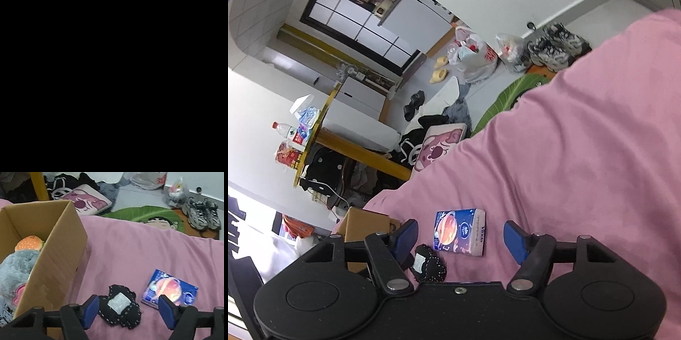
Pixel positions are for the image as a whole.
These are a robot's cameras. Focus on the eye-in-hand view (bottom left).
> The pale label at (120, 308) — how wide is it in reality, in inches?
0.9
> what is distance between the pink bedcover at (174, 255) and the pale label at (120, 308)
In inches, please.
5.1
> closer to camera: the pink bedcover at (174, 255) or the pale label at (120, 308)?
pale label
